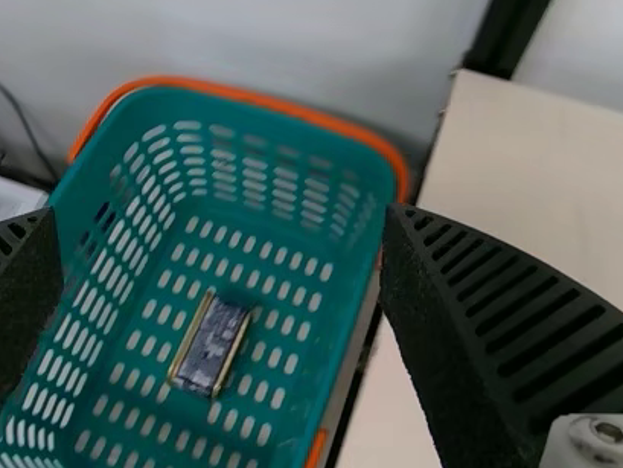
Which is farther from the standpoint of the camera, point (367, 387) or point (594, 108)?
point (594, 108)

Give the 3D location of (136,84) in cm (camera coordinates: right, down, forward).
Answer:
(-16.6, -14.2, 54.7)

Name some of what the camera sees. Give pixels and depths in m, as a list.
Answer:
- small flat can [207, 343]: 0.581 m

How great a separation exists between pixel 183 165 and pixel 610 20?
1.372 feet

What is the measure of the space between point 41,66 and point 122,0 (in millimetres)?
247

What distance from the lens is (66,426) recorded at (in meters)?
0.570

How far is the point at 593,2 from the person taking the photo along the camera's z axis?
48.7 cm

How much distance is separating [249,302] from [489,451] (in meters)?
0.574

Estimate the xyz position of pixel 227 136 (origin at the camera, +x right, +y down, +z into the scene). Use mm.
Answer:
(-85, -98, 593)

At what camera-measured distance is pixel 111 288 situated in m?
0.595

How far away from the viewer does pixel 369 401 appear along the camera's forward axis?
1.300 ft

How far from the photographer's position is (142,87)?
54.1 cm

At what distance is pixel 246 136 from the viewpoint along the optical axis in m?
0.586

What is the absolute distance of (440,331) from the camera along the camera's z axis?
10.4cm

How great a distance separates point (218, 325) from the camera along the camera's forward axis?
1.932 feet

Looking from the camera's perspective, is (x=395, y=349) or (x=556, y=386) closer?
(x=556, y=386)

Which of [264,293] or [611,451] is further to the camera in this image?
[264,293]

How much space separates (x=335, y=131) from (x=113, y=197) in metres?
0.220
